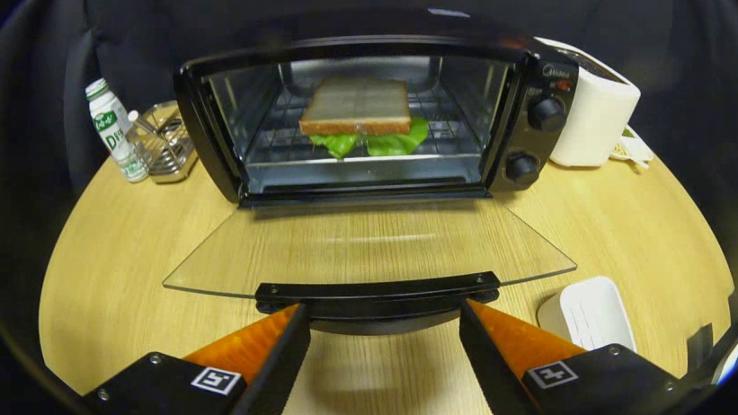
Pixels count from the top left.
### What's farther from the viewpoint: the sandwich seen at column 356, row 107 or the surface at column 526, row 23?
surface at column 526, row 23

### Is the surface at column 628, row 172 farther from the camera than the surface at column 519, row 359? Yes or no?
yes

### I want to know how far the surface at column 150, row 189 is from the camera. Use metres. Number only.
0.346

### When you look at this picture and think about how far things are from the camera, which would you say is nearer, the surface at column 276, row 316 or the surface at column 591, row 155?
surface at column 276, row 316

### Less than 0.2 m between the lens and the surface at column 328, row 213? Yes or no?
no

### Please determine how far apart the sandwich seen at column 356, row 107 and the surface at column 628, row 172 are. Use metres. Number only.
0.456

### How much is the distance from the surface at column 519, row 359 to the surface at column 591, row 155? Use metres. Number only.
0.384

